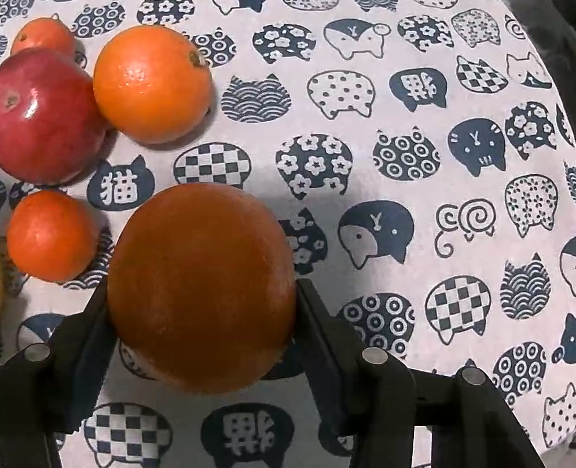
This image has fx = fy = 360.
In the real scene, pixel 223,181 and pixel 270,140 are separated by 3.5 cm, point to point.
The depth of pixel 377,50 is 21.0 cm.
Pixel 366,440 is at a depth of 5.8 cm.
